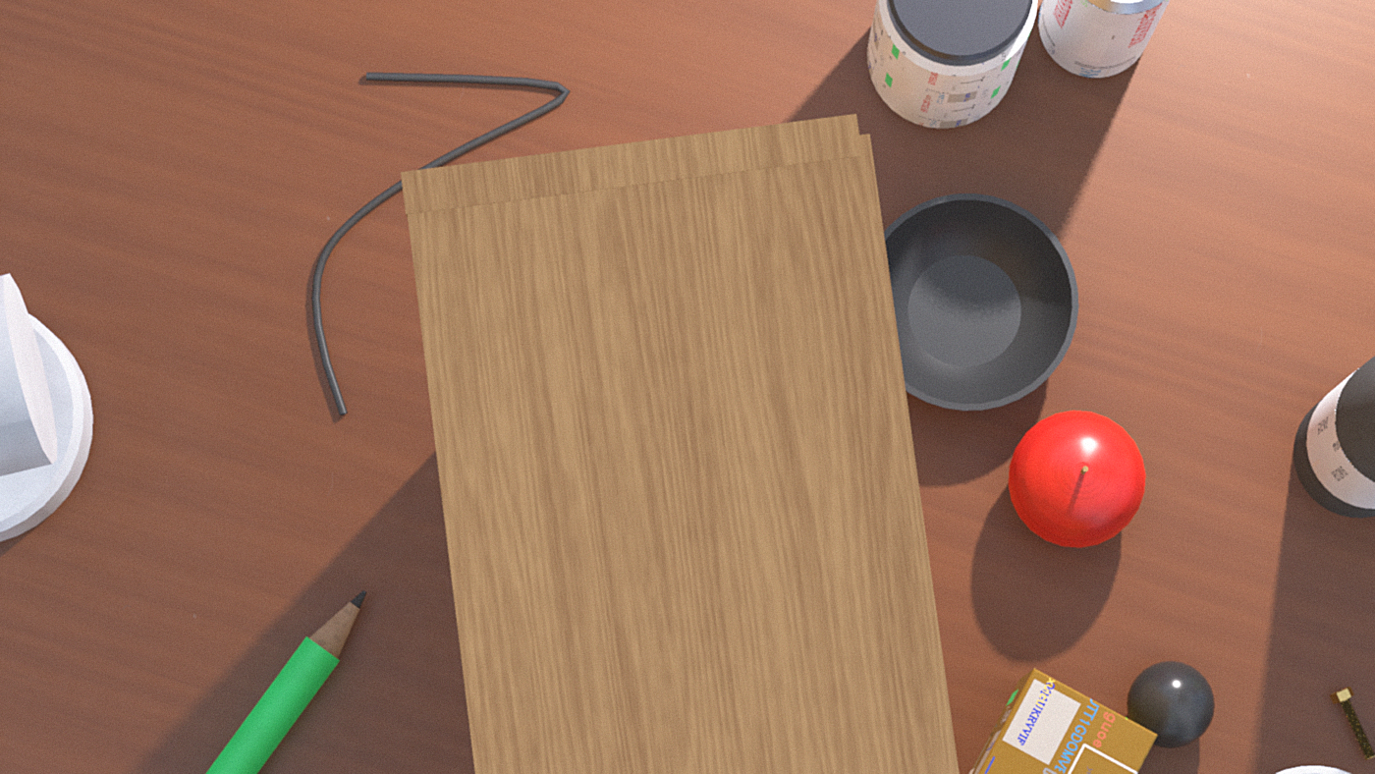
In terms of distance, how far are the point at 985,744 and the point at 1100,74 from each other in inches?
12.53

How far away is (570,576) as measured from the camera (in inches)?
48.08

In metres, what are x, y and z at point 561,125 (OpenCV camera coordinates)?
(-0.060, -0.123, 1.780)

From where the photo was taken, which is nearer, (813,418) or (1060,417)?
(813,418)

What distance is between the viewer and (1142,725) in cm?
171.0

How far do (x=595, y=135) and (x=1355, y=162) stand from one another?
1.176 feet

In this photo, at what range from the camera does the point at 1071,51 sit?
68.72 inches

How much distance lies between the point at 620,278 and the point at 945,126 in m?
0.56

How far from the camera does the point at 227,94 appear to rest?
178.3 cm

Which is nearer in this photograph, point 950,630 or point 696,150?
point 696,150

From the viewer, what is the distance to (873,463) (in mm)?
1226

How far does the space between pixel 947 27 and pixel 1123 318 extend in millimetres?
195

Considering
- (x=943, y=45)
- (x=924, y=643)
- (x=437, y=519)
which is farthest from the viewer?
(x=437, y=519)

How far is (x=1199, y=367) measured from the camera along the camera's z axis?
176.4 centimetres

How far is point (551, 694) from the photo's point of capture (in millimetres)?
1216

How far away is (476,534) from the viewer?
1223 millimetres

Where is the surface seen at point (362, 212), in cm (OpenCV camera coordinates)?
(-15.2, -8.2, 177.1)

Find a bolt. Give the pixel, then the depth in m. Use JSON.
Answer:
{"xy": [1352, 719], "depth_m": 1.733}
